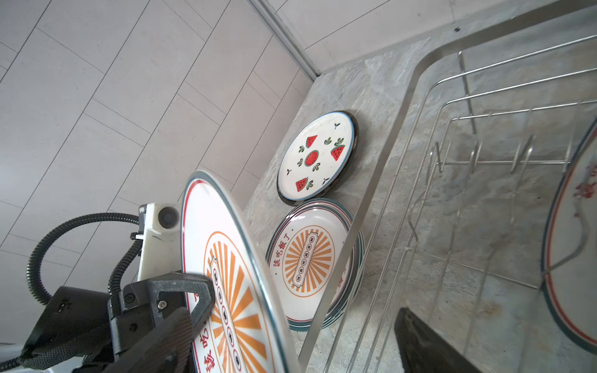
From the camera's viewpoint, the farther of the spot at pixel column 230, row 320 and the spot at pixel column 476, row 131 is the spot at pixel column 476, row 131.
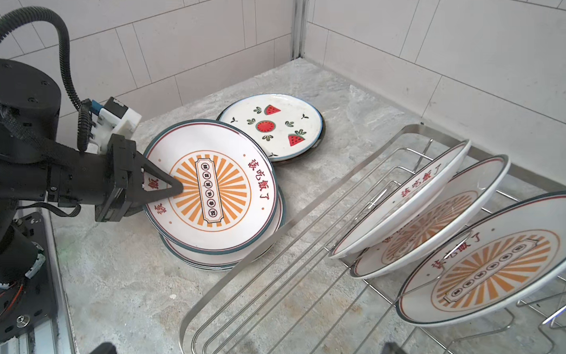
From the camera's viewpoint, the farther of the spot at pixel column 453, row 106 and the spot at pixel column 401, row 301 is the spot at pixel column 453, row 106.
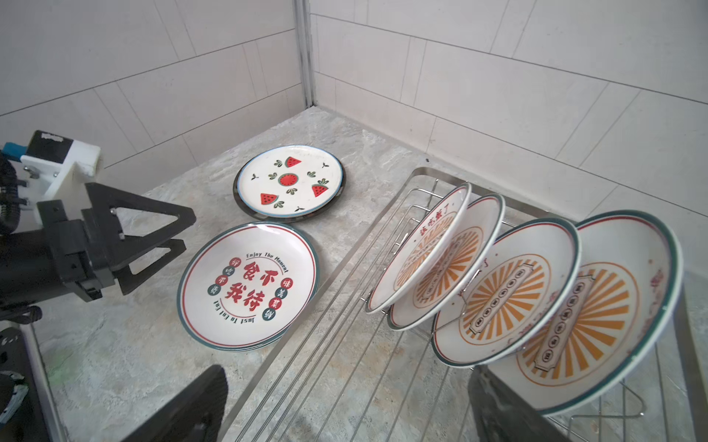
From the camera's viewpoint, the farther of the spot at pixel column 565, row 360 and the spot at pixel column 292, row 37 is the spot at pixel column 292, row 37.
